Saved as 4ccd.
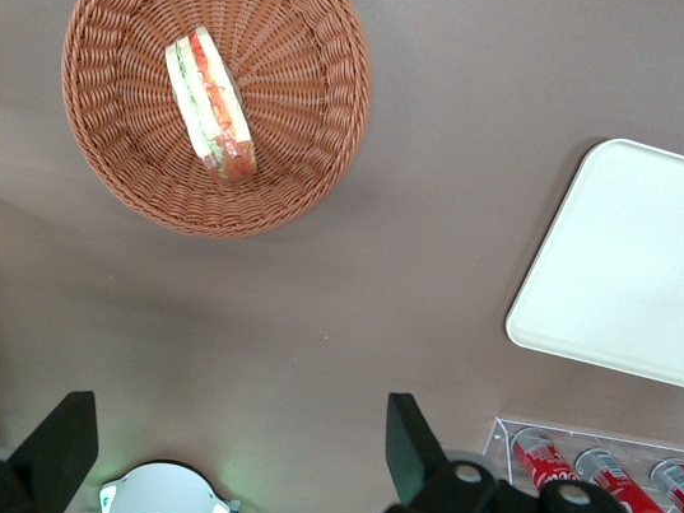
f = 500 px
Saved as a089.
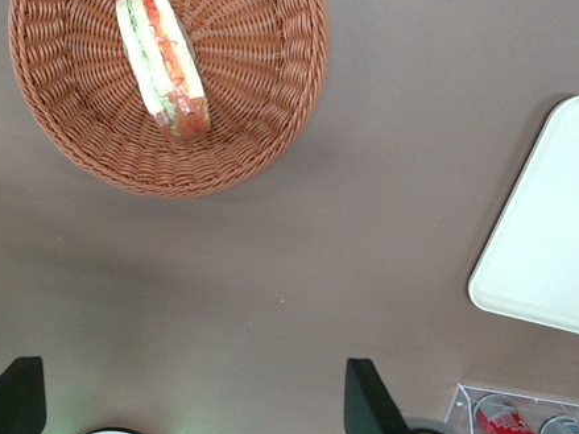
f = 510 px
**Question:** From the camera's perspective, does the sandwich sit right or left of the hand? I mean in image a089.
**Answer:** Left

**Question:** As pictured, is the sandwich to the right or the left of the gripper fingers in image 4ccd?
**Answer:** Left

